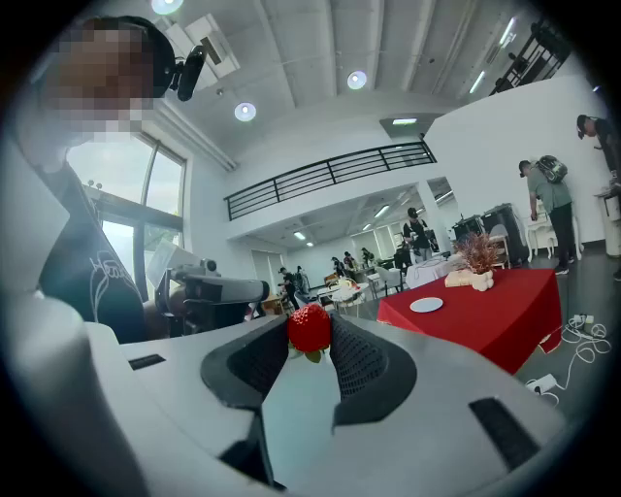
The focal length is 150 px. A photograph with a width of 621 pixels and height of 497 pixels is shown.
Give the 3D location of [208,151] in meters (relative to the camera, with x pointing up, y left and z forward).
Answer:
(2.529, 2.731, 3.045)

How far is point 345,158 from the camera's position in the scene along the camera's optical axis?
3.491 m

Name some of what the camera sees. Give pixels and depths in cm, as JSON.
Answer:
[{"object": "plate", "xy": [424, 305], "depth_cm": 55.4}, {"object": "red strawberry", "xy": [309, 328], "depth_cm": 9.7}]

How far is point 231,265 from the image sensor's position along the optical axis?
11.883 ft

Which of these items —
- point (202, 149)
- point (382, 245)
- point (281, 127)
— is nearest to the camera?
point (202, 149)

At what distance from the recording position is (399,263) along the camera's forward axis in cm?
430.7

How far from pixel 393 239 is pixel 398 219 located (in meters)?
0.948

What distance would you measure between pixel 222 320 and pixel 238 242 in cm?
453.5

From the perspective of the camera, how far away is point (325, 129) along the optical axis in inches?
141.77

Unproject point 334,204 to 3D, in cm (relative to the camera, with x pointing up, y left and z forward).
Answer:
(99.5, -55.9, 335.3)

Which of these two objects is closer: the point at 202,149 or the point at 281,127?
the point at 202,149

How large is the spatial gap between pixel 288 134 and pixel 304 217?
2.595 m

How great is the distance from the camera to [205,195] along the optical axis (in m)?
3.095

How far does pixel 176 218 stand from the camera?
2408 millimetres

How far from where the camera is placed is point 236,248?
13.136 feet

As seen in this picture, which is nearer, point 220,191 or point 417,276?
point 417,276

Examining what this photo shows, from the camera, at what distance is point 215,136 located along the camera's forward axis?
333.5 centimetres

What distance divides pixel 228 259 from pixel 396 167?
5070mm
